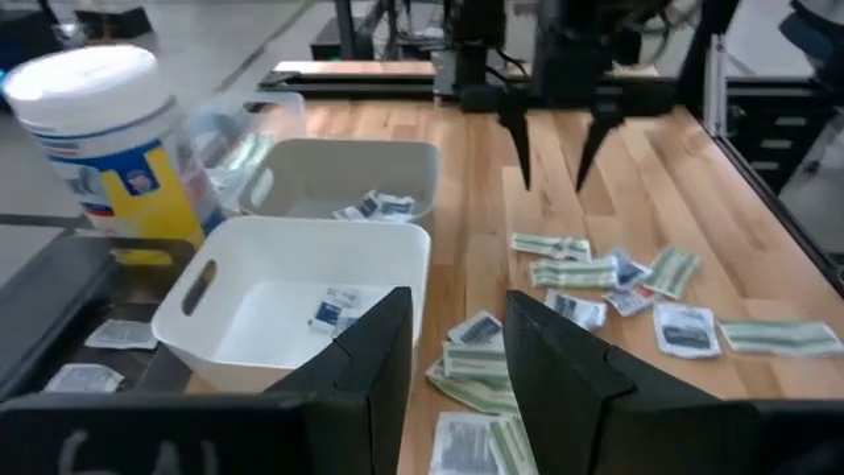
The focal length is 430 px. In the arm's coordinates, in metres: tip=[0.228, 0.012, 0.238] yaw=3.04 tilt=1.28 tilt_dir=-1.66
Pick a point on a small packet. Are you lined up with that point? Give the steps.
Small packet: at (81, 376)
Spot straight below the gripper: below the picture
Error right in the picture ~ -0.302 m
Error up in the picture ~ 0.136 m
Picture right, in the arm's axes = (cos(yaw), sin(yaw)) = (cos(3.04), sin(3.04)) = (-0.995, 0.101)
Picture up, in the arm's axes = (-sin(yaw), cos(yaw)) = (-0.101, -0.995)
Move = error right * picture right + error up * picture up = -0.302 * (-0.995, 0.101) + 0.136 * (-0.101, -0.995) = (0.287, -0.166) m
New position = tip + move = (0.228, 0.012) + (0.287, -0.166) = (0.515, -0.154) m
Distance to move = sqrt(0.287**2 + (-0.166)**2) = 0.332 m
Lined up (within 0.02 m)? 0.332 >= 0.02, so no
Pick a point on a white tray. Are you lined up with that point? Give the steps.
White tray: at (265, 268)
Spot straight below the gripper: below the picture
Error right in the picture ~ -0.174 m
Error up in the picture ~ 0.243 m
Picture right, in the arm's axes = (cos(yaw), sin(yaw)) = (cos(3.04), sin(3.04)) = (-0.995, 0.101)
Picture up, in the arm's axes = (-sin(yaw), cos(yaw)) = (-0.101, -0.995)
Move = error right * picture right + error up * picture up = -0.174 * (-0.995, 0.101) + 0.243 * (-0.101, -0.995) = (0.149, -0.259) m
New position = tip + move = (0.228, 0.012) + (0.149, -0.259) = (0.377, -0.247) m
Distance to move = sqrt(0.149**2 + (-0.259)**2) = 0.299 m
Lined up (within 0.02 m)? 0.299 >= 0.02, so no
